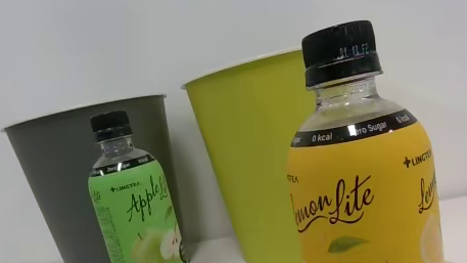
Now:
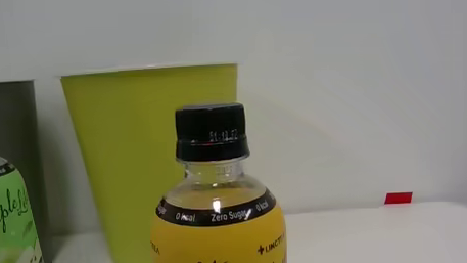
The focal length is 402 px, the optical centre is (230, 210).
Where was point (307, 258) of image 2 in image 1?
[452, 240]
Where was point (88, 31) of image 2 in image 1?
[206, 46]
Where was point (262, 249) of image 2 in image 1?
[408, 161]
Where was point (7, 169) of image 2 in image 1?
[149, 158]
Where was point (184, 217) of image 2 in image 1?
[321, 138]
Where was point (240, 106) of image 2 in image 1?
[368, 22]
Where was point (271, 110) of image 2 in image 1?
[392, 92]
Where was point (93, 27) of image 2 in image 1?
[210, 42]
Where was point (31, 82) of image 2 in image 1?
[161, 97]
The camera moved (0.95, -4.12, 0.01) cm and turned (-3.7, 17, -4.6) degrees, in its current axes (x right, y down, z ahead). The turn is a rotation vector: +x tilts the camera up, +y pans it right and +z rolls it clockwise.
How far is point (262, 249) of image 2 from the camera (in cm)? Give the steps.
Match in image 1: (408, 161)
Lens distortion: small
With the camera's turn undone = (408, 161) rotated by (3.7, -17, 4.6) degrees = (284, 148)
Parallax in y = 148 - 249 = -101 px
Pixels from centre = 148 - 210 = -62 px
Depth = (focal length * move down - pixels from centre * move ahead) / parallax = (402 * (-4.12) - (-62) * 0.01) / (-101) = (-1656.24 - (-0.62)) / (-101) = -1655.62 / (-101) = 16.4 cm
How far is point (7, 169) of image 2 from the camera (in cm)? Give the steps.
Match in image 1: (149, 158)
Lens distortion: small
With the camera's turn undone = (149, 158) rotated by (3.7, -17, 4.6) degrees = (17, 111)
Parallax in y = 111 - 169 = -58 px
Pixels from centre = 111 - 210 = -99 px
Depth = (focal length * move down - pixels from centre * move ahead) / parallax = (402 * (-4.12) - (-99) * 0.01) / (-58) = (-1656.24 - (-0.99)) / (-58) = -1655.25 / (-58) = 28.5 cm
